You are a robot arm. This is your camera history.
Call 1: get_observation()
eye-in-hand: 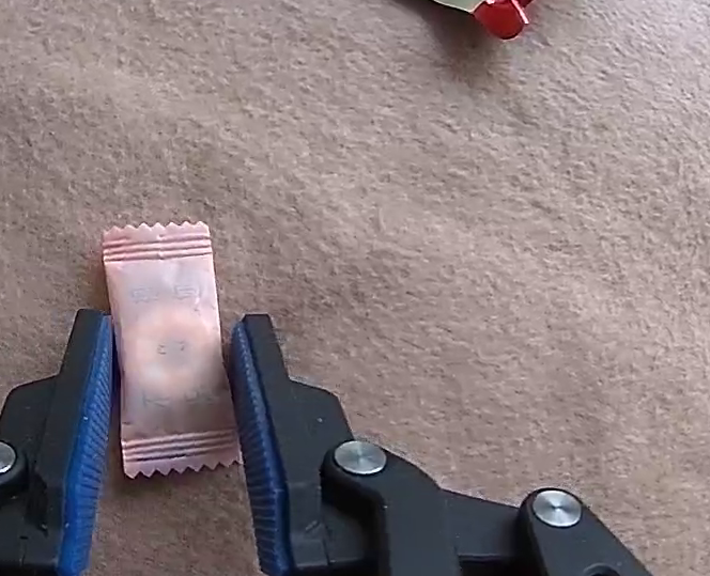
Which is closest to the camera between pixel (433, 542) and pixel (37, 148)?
pixel (433, 542)
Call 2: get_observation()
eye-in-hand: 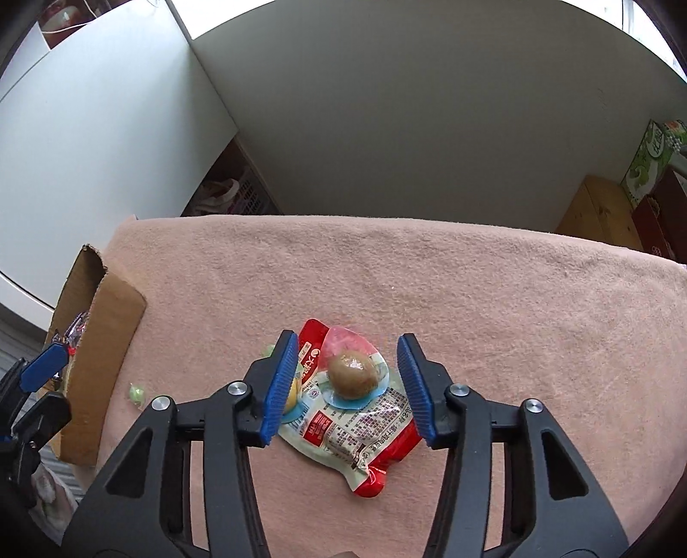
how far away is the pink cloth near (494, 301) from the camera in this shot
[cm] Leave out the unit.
14.7
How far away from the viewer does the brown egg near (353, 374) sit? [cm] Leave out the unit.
12.8
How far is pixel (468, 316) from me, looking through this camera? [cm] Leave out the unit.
14.8
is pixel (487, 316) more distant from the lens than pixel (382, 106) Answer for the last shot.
No.
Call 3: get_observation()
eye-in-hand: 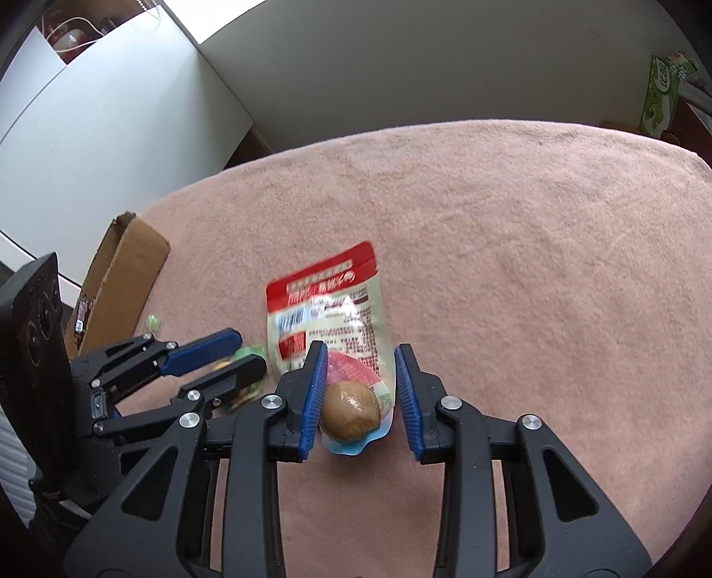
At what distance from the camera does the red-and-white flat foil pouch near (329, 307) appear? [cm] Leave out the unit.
14.9
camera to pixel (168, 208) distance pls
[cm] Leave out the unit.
32.8
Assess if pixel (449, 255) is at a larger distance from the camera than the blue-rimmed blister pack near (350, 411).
Yes.
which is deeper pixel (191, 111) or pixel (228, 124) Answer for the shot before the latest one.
pixel (228, 124)
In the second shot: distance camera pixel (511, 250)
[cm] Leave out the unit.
15.9
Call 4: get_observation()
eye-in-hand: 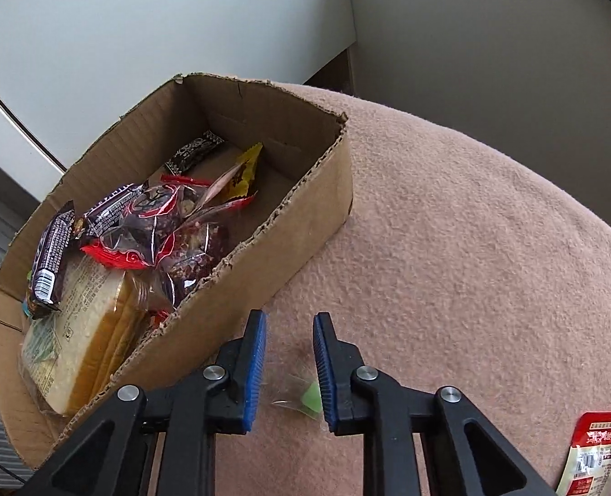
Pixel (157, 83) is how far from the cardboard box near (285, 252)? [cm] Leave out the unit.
27.2
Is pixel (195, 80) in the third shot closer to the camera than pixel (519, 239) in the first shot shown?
No.
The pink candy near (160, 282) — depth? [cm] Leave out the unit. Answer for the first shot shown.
12.0
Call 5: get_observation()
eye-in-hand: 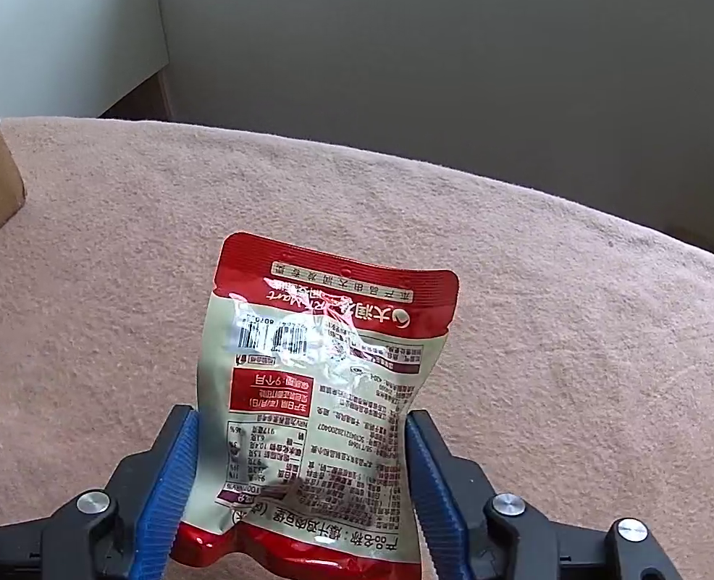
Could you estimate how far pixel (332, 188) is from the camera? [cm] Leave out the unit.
25.4
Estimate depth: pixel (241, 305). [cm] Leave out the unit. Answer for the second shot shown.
19.2
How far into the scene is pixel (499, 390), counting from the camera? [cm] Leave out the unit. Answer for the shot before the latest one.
10.2
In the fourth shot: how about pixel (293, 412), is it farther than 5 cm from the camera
Yes.
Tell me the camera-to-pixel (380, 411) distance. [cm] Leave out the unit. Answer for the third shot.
11.3
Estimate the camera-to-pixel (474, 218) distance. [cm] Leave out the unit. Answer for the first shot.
14.6
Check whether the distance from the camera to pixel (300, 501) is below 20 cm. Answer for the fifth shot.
Yes.
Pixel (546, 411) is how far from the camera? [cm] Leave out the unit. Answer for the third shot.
8.9
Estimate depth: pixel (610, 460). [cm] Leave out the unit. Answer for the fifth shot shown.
15.7
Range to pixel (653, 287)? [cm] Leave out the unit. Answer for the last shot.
22.2
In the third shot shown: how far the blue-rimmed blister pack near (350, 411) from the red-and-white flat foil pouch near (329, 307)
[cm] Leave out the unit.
6.1
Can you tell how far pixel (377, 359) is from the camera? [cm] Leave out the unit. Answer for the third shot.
13.1
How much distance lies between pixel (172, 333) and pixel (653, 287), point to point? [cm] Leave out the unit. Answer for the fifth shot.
26.2
